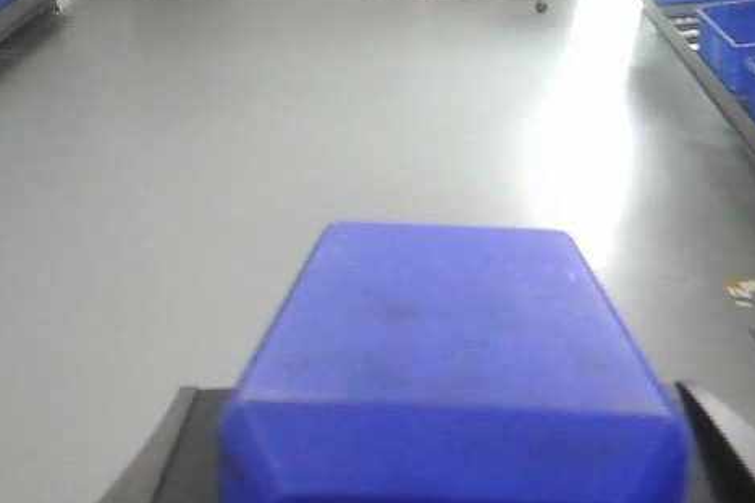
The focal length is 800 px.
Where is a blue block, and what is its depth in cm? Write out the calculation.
Position in the image: (455, 437)
Edges: (222, 429), (684, 429)
Apparent size = 684 - 222 = 462 px
Physical size ≈ 4.4 cm
Distance = focal length * physical size / apparent size = 800 * 4.4 / 462 = 7.6 cm
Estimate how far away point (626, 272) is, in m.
1.89
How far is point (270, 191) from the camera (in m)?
2.19
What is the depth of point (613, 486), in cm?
6.9
